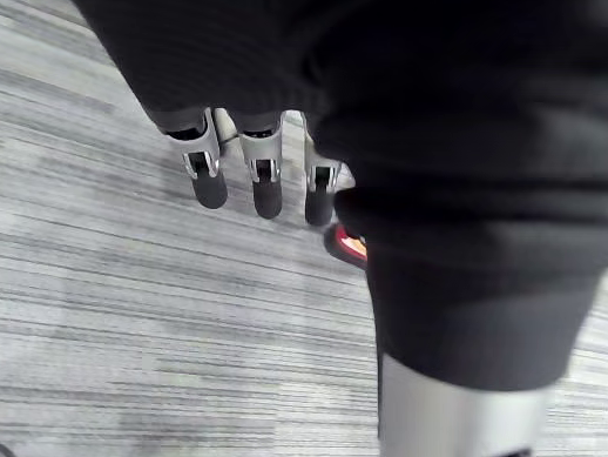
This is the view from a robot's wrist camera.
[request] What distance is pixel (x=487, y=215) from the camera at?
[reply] Approximately 0.064 m
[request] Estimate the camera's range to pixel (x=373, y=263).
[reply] Approximately 0.083 m
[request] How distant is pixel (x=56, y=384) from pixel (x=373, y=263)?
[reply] Approximately 0.503 m
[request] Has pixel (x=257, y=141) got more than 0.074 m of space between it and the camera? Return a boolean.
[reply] True
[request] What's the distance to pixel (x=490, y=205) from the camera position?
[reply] Approximately 0.063 m
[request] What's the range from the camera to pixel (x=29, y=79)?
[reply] Approximately 0.538 m
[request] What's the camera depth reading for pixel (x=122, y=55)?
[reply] Approximately 0.081 m
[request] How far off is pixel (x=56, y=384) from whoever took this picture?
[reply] Approximately 0.426 m
